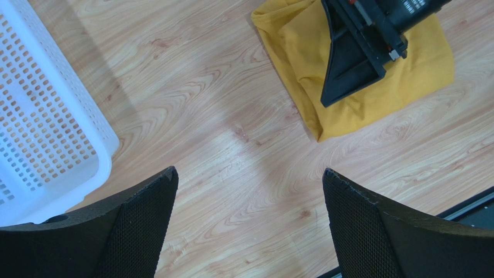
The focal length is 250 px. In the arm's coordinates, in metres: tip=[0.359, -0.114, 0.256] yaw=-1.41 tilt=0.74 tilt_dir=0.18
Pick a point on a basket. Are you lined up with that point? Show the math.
Basket: at (41, 133)
Going straight down, the gripper lands at: (253, 133)
Offset right in the picture ≈ -0.334 m
Offset up in the picture ≈ -0.004 m
Picture right, in the arm's axes = (cos(yaw), sin(yaw)) = (cos(-1.41), sin(-1.41)) = (0.160, -0.987)
Picture up, in the arm's axes = (-sin(yaw), cos(yaw)) = (0.987, 0.160)
Move = offset right × picture right + offset up × picture up = -0.334 × (0.160, -0.987) + (-0.004) × (0.987, 0.160) = (-0.057, 0.329) m
New position = tip + move = (0.359, -0.114) + (-0.057, 0.329) = (0.302, 0.215) m
Length of the move = √((-0.057)² + 0.329²) = 0.334 m
Lined up (within 0.02 m)? 0.334 ≥ 0.02, so no
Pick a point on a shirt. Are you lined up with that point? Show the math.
Shirt: at (296, 52)
Going straight down, the gripper lands at: (253, 133)
Offset right in the picture ≈ 0.062 m
Offset up in the picture ≈ 0.120 m
Picture right, in the arm's axes = (cos(yaw), sin(yaw)) = (cos(-1.41), sin(-1.41)) = (0.160, -0.987)
Picture up, in the arm's axes = (-sin(yaw), cos(yaw)) = (0.987, 0.160)
Move = offset right × picture right + offset up × picture up = 0.062 × (0.160, -0.987) + 0.120 × (0.987, 0.160) = (0.128, -0.042) m
New position = tip + move = (0.359, -0.114) + (0.128, -0.042) = (0.487, -0.156) m
Length of the move = √(0.128² + (-0.042)²) = 0.135 m
Lined up (within 0.02 m)? 0.135 ≥ 0.02, so no
